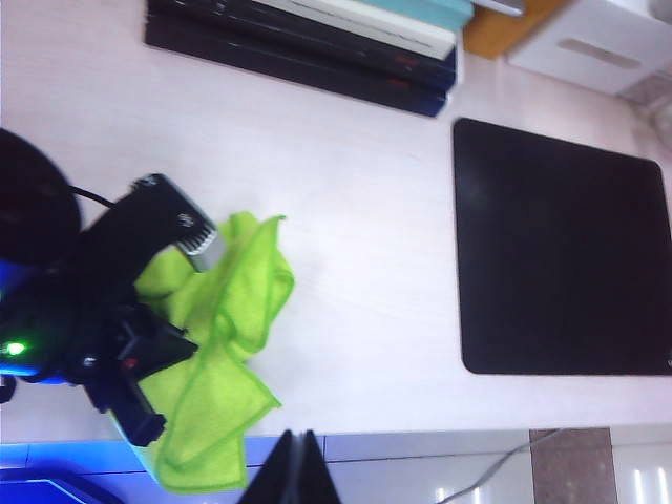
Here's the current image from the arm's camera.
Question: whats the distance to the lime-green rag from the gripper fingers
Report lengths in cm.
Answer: 26.2 centimeters.

